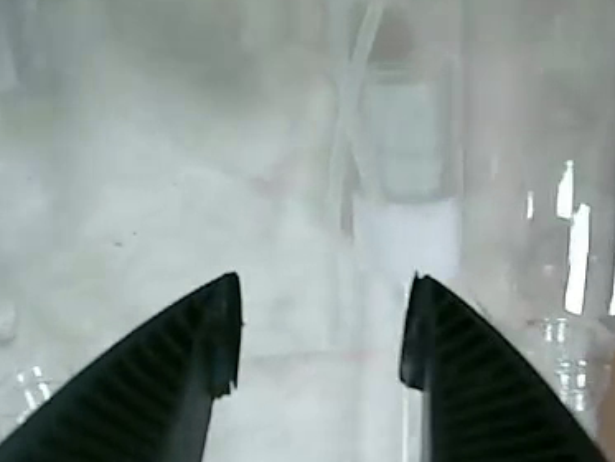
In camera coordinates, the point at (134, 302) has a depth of 6.6 inches.
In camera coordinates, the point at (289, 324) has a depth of 7.1 inches.
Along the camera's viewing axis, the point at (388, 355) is 7.5 inches out.
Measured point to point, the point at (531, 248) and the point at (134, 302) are 3.8 inches apart.
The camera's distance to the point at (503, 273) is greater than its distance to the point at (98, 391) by 3.2 inches.
